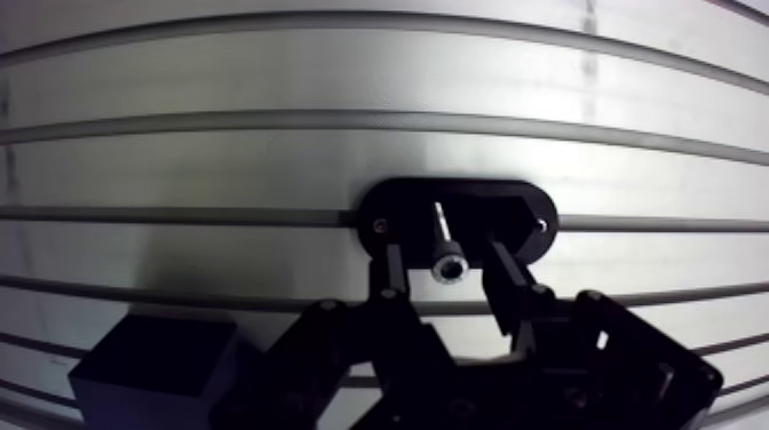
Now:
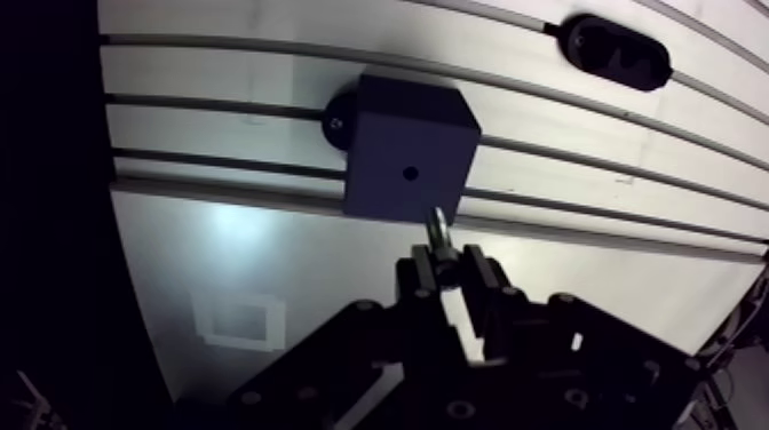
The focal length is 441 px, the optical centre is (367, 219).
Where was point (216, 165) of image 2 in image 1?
[48, 400]
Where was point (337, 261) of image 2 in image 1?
out of view
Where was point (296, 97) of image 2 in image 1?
[82, 340]
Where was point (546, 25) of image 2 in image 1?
[340, 215]
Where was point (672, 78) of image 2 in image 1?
[576, 227]
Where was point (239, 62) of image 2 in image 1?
[30, 302]
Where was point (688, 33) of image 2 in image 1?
[581, 151]
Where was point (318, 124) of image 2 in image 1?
hidden
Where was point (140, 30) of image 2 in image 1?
out of view
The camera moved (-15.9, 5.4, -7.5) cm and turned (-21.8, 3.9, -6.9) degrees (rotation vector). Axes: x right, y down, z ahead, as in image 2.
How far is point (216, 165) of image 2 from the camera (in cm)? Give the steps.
Match in image 1: (48, 400)
Lens distortion: too large to triangulate
Depth ~ 34.5 cm
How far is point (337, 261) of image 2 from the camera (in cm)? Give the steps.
Match in image 1: out of view, so can't triangulate
Depth ~ 39.4 cm
